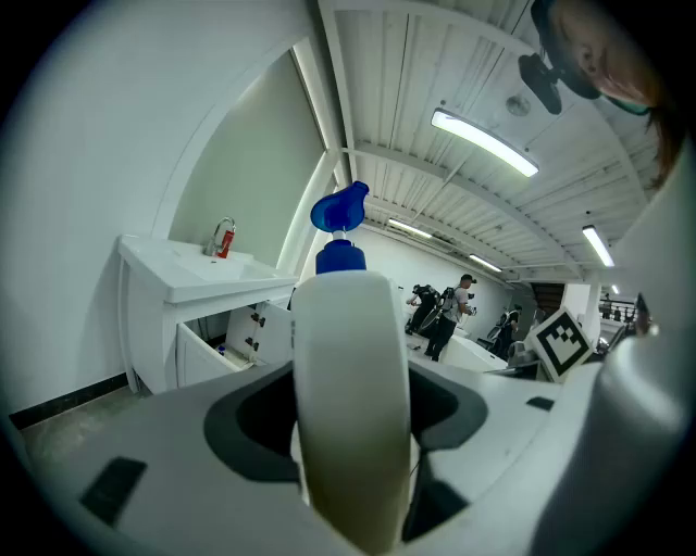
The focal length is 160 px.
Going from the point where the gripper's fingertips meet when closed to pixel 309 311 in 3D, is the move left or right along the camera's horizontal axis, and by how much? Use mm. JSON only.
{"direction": "left", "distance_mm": 27}

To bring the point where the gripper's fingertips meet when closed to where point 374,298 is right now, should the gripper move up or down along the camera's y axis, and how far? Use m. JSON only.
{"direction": "up", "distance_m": 0.043}

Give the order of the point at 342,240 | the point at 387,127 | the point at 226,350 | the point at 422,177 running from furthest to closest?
the point at 422,177
the point at 387,127
the point at 226,350
the point at 342,240

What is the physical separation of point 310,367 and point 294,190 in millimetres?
2189

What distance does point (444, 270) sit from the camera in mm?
4759

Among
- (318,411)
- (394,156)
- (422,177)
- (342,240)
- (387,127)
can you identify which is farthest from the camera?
(422,177)

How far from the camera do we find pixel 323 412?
0.07 metres

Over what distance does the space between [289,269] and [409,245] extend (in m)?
3.94

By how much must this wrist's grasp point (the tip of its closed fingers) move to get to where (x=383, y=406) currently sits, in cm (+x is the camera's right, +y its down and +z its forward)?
(1.0, 1.1, -4.2)

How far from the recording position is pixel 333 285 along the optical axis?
0.273ft

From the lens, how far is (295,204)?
2018 millimetres

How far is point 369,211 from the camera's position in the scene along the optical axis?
451.6 cm

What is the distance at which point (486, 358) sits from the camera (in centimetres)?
172.7

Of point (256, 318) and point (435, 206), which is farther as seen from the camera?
point (435, 206)

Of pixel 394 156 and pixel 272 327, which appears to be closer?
pixel 272 327

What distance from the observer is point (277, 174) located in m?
1.40

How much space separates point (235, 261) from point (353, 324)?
122.5 cm

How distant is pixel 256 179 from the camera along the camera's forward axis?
1165mm

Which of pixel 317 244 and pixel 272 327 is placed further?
pixel 317 244

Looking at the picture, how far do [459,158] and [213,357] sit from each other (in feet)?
9.78

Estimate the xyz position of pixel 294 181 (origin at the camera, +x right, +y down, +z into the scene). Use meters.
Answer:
(-0.640, -1.154, 1.753)

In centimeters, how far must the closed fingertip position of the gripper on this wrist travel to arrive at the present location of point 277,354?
100.9

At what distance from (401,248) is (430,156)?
10.319ft

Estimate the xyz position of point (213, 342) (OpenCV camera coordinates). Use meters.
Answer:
(-1.103, 0.536, 1.080)

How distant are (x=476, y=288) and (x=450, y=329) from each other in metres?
3.22

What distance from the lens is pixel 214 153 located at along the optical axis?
703 millimetres

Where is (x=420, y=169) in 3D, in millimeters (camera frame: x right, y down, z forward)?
(1064, -1587, 2037)
